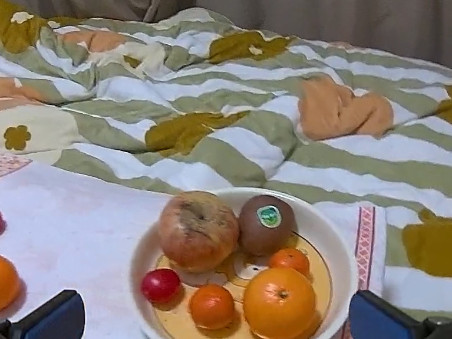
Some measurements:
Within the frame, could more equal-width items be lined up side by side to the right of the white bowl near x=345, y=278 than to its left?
no
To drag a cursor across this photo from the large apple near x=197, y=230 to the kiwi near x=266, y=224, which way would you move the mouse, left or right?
right
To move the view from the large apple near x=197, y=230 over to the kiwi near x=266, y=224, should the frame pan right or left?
right
